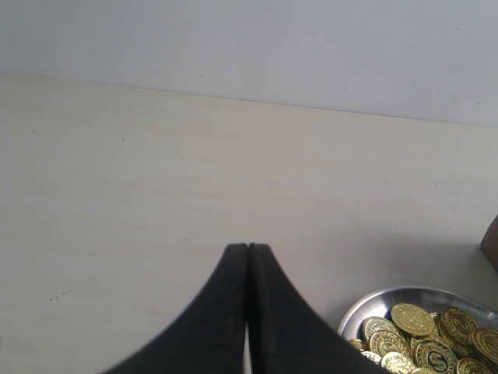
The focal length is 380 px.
(1) How far do I shift left or right to line up with the plate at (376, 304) in cm? Roughly is fine. Answer in JSON. Count right as positive.
Solution: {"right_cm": 11}
(2) Distance from the jaw tips to the plate along the approach axis in cm? Roughly is fine. Answer in JSON.
Solution: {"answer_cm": 16}
(3) wrist camera: gripper needs up or down to point at the plate? Answer in JSON.
Solution: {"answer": "down"}
